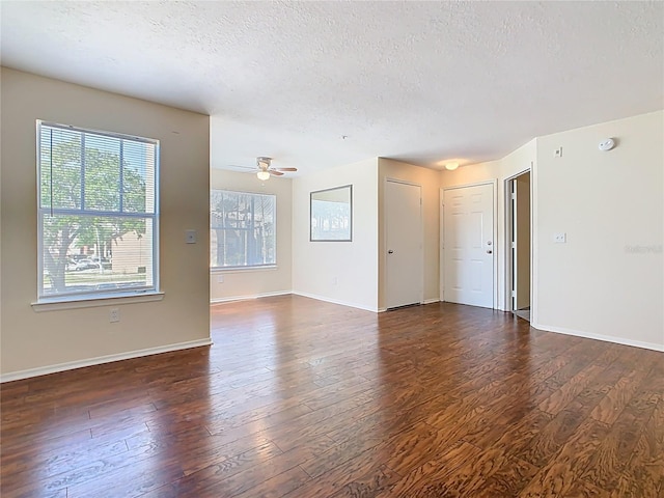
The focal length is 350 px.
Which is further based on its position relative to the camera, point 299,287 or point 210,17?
point 299,287

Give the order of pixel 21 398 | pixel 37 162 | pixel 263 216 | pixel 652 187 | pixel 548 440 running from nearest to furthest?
1. pixel 548 440
2. pixel 21 398
3. pixel 37 162
4. pixel 652 187
5. pixel 263 216

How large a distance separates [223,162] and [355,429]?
4955 millimetres

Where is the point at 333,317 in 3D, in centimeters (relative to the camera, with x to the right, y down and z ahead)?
(2, 101, 510)

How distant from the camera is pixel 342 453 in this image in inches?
71.9

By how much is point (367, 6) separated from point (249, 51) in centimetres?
90

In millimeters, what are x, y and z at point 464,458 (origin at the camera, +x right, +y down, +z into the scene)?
(676, 1068, 1785)

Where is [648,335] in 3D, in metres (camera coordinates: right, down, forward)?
(3.28, 0.90, 3.61)

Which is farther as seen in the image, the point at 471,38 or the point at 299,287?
the point at 299,287

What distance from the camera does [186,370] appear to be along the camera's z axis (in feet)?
9.78

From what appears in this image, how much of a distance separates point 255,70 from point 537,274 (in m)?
4.03

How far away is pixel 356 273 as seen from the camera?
5.95 metres

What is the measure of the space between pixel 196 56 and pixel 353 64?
3.72ft

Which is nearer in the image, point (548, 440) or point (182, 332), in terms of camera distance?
point (548, 440)

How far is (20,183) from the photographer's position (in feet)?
9.15

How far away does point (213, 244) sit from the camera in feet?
21.0

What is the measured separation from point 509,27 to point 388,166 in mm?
3522

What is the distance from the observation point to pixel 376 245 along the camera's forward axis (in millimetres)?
5539

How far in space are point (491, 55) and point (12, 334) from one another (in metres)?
4.20

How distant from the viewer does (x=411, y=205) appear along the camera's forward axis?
238 inches

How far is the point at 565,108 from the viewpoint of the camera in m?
3.42

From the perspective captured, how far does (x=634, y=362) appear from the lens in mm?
3207

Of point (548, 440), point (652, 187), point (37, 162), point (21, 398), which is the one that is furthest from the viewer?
point (652, 187)
